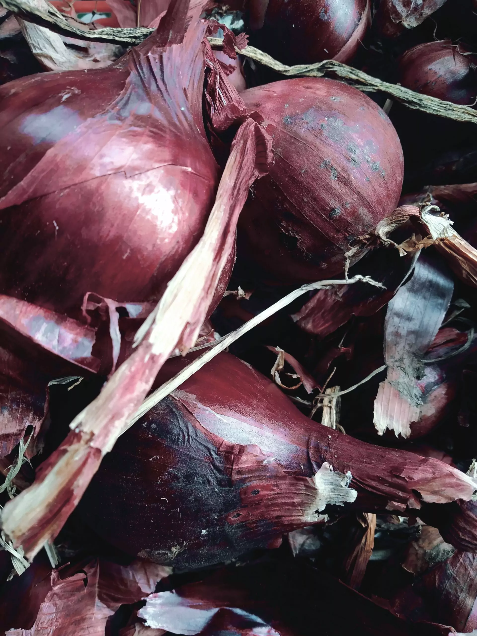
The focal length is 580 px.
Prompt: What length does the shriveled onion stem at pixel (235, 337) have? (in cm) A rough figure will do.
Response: about 8 cm

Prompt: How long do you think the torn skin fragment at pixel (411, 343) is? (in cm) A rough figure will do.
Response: about 6 cm

